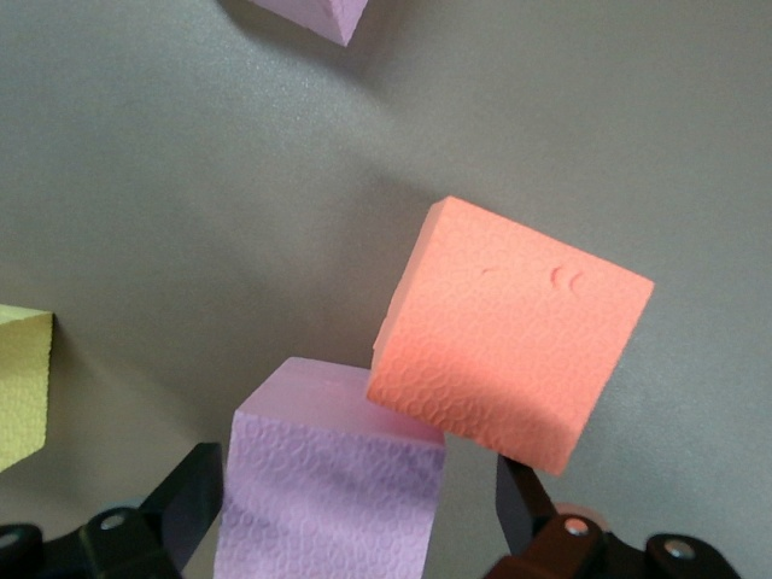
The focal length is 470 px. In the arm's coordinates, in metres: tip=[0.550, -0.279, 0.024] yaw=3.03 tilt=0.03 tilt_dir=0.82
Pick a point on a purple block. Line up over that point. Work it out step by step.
Purple block: pixel (333, 475)
Where the gripper would land: (360, 471)
Error right in the image ~ -0.005 m
Error up in the image ~ 0.017 m
Image right, in the arm's axes = (cos(yaw), sin(yaw)) = (cos(3.03), sin(3.03)) = (-0.994, 0.111)
Image up, in the arm's axes = (-sin(yaw), cos(yaw)) = (-0.111, -0.994)
Move = error right * image right + error up * image up = -0.005 * (-0.994, 0.111) + 0.017 * (-0.111, -0.994) = (0.003, -0.017) m
Goal = tip + move = (0.550, -0.279) + (0.003, -0.017) = (0.553, -0.296) m
Length of the move = sqrt(0.003**2 + (-0.017)**2) = 0.017 m
Lined up to begin with (within 0.02 m)? 0.017 < 0.02, so yes
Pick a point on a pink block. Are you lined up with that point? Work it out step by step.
Pink block: pixel (333, 18)
Where the gripper would land: (360, 471)
Error right in the image ~ -0.005 m
Error up in the image ~ 0.153 m
Image right, in the arm's axes = (cos(yaw), sin(yaw)) = (cos(3.03), sin(3.03)) = (-0.994, 0.111)
Image up, in the arm's axes = (-sin(yaw), cos(yaw)) = (-0.111, -0.994)
Move = error right * image right + error up * image up = -0.005 * (-0.994, 0.111) + 0.153 * (-0.111, -0.994) = (-0.012, -0.153) m
Goal = tip + move = (0.550, -0.279) + (-0.012, -0.153) = (0.538, -0.432) m
Length of the move = sqrt((-0.012)**2 + (-0.153)**2) = 0.153 m
Lined up (within 0.02 m)? 0.153 >= 0.02, so no
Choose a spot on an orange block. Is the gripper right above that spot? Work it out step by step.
Orange block: pixel (508, 326)
Where the gripper would land: (360, 471)
Error right in the image ~ 0.043 m
Error up in the image ~ 0.058 m
Image right, in the arm's axes = (cos(yaw), sin(yaw)) = (cos(3.03), sin(3.03)) = (-0.994, 0.111)
Image up, in the arm's axes = (-sin(yaw), cos(yaw)) = (-0.111, -0.994)
Move = error right * image right + error up * image up = 0.043 * (-0.994, 0.111) + 0.058 * (-0.111, -0.994) = (-0.049, -0.053) m
Goal = tip + move = (0.550, -0.279) + (-0.049, -0.053) = (0.501, -0.332) m
Length of the move = sqrt((-0.049)**2 + (-0.053)**2) = 0.072 m
Lined up (within 0.02 m)? 0.072 >= 0.02, so no
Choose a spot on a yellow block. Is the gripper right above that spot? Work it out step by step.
Yellow block: pixel (25, 328)
Where the gripper would land: (360, 471)
Error right in the image ~ -0.129 m
Error up in the image ~ 0.050 m
Image right, in the arm's axes = (cos(yaw), sin(yaw)) = (cos(3.03), sin(3.03)) = (-0.994, 0.111)
Image up, in the arm's axes = (-sin(yaw), cos(yaw)) = (-0.111, -0.994)
Move = error right * image right + error up * image up = -0.129 * (-0.994, 0.111) + 0.050 * (-0.111, -0.994) = (0.123, -0.064) m
Goal = tip + move = (0.550, -0.279) + (0.123, -0.064) = (0.673, -0.343) m
Length of the move = sqrt(0.123**2 + (-0.064)**2) = 0.139 m
Lined up (within 0.02 m)? 0.139 >= 0.02, so no
